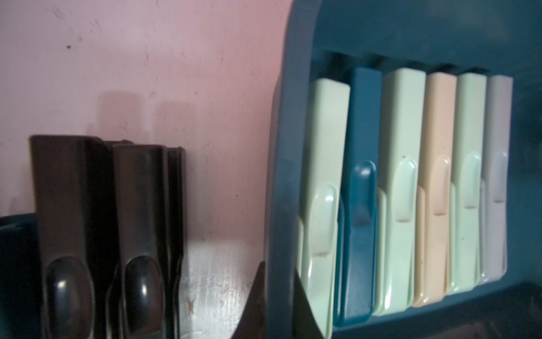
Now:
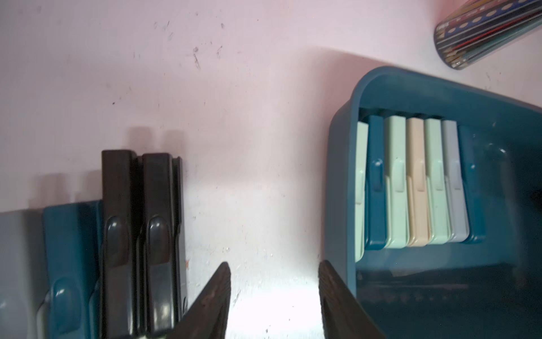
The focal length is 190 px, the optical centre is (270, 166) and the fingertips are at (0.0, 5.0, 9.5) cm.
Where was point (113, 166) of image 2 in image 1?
[53, 165]
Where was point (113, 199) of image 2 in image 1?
[56, 227]
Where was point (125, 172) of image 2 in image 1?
[78, 176]
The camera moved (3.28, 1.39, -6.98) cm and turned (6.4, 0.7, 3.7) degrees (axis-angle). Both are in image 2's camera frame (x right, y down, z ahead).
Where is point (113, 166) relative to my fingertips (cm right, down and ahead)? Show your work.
Match in image 1: (53, 165)
Lens distortion: small
With the camera's turn undone = (53, 165) rotated by (-6.4, -0.7, -3.7) degrees = (46, 201)
Disparity in x = 46 − 113 = -67 px
Pixels from centre = 46 − 270 = -224 px
Depth = (focal length × move right − pixels from centre × move ahead) ÷ disparity = (190 × 3.28 − (-224) × (-6.98)) ÷ (-67) = (623.2 − 1563.52) ÷ (-67) = -940.32 ÷ (-67) = 14.0 cm
Right of the camera = (x − centre x) × depth ÷ focal length = (113 − 270) × 14.0 ÷ 190 = -11.6 cm
Down from the camera = (y − centre y) × depth ÷ focal length = (166 − 166) × 14.0 ÷ 190 = 0.0 cm
From the fingertips = (right, down, depth) − fingertips = (-11.6, 0.0, 14.0) − (0.0, 5.0, 9.5) = (-11.6, -5.0, 4.5) cm
Between the fingers? no
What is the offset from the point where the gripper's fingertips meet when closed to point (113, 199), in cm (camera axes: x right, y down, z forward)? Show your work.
Match in image 1: (56, 227)
Lens distortion: small
With the camera's turn undone = (56, 227) rotated by (-6.4, -0.7, -3.7) degrees = (45, 267)
Disparity in x = 45 − 113 = -68 px
Pixels from centre = 45 − 270 = -225 px
Depth = (focal length × move right − pixels from centre × move ahead) ÷ disparity = (190 × 3.28 − (-225) × (-6.98)) ÷ (-68) = (623.2 − 1570.5) ÷ (-68) = -947.3 ÷ (-68) = 13.9 cm
Right of the camera ≈ -11.6 cm
Down from the camera ≈ 2.3 cm
From the fingertips = (right, down, depth) − fingertips = (-11.6, 2.3, 13.9) − (0.0, 5.0, 9.5) = (-11.6, -2.7, 4.4) cm
Between the fingers? no
